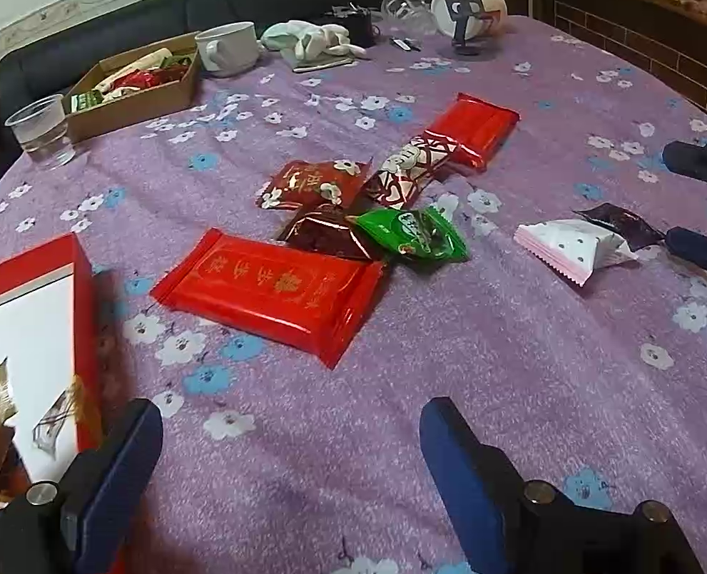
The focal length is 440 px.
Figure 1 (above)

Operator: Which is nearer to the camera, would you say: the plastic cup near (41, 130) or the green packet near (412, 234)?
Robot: The green packet, I think.
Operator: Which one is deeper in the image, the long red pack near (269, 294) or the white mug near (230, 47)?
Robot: The white mug, by depth.
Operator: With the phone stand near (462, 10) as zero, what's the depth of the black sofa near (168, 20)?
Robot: Just about 73.4cm.
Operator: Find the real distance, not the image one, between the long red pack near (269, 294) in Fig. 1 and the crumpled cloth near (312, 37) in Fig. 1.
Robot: Somewhere around 44.5cm.
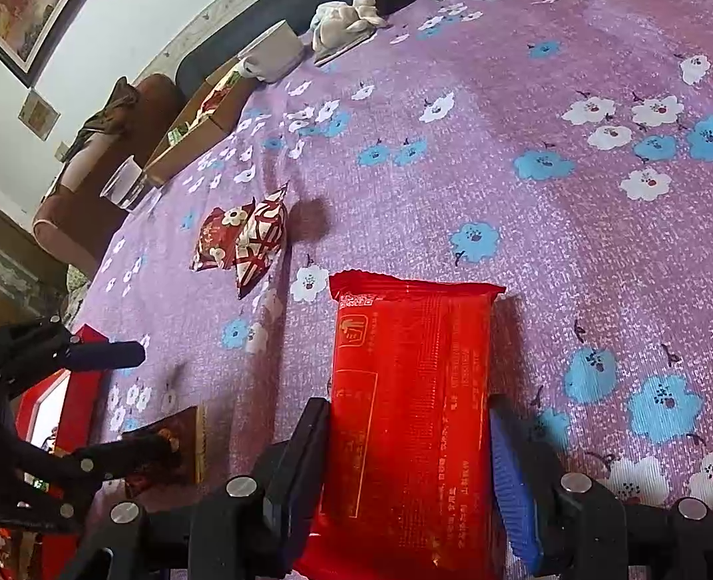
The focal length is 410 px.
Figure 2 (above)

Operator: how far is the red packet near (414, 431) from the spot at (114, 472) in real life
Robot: Looks like 15.8cm.
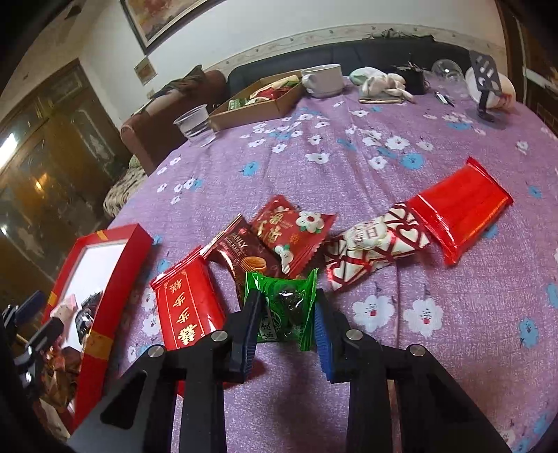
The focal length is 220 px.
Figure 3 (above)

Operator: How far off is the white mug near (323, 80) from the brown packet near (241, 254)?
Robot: Estimated: 39.0cm.
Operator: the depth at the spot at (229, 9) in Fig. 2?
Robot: 145.2cm or so.
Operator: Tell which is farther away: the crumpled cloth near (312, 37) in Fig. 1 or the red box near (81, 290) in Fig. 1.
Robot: My answer is the crumpled cloth.
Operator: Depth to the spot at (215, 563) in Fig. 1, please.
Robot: Its depth is about 13.4cm.
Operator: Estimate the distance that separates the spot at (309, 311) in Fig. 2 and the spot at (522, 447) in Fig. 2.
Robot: The distance is about 13.6cm.
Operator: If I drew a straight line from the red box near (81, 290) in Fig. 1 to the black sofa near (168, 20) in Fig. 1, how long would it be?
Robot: That's roughly 146.0cm.
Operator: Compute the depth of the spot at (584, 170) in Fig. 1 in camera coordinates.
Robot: 31.0cm.
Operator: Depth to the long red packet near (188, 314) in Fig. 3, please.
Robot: 13.4cm from the camera.
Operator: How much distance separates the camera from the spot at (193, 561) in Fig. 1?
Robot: Somewhere near 13.3cm.
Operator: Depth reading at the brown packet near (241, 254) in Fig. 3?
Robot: Around 14.4cm.
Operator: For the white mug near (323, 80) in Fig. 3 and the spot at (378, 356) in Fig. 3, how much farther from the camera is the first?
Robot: 27.1cm more distance.
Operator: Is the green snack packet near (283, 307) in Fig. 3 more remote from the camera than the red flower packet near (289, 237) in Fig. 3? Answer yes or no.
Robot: no
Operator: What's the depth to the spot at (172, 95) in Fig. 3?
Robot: Estimated at 105.1cm.
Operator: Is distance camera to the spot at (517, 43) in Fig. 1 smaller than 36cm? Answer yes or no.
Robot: no
